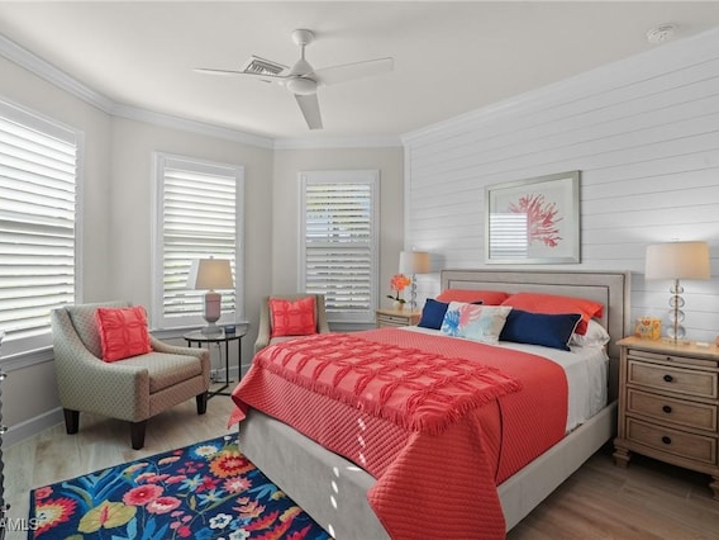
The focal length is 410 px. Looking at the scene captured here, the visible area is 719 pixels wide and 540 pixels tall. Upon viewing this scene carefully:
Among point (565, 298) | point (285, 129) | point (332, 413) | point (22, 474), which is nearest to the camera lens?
point (332, 413)

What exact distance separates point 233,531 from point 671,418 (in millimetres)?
2620

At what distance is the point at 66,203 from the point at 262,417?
2.60 meters

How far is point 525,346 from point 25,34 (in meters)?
4.05

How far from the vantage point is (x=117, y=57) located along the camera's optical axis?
3.07 m

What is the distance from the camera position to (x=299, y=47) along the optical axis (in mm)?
2911

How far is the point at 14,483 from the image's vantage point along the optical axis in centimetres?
243

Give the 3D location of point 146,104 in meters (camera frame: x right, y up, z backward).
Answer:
(-2.11, 1.63, -4.01)

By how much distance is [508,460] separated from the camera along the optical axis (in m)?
1.90

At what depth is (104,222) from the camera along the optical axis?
3938 millimetres

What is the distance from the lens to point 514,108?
3858 mm

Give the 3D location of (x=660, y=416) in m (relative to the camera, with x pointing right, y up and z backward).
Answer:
(1.88, -0.92, -2.56)

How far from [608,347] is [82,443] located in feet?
13.2

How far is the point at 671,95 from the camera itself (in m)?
2.93

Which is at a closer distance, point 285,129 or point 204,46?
point 204,46

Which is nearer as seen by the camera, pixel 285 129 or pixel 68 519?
pixel 68 519

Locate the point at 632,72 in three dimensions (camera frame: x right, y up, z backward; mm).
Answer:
(2062, 1489, -3101)

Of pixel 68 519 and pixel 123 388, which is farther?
pixel 123 388

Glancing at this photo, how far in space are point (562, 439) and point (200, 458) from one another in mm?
2306

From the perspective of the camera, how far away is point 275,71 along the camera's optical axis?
97.4 inches

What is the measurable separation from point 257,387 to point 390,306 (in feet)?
8.56

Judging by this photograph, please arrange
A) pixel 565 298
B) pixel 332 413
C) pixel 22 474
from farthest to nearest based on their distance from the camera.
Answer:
1. pixel 565 298
2. pixel 22 474
3. pixel 332 413

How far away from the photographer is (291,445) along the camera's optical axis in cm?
225
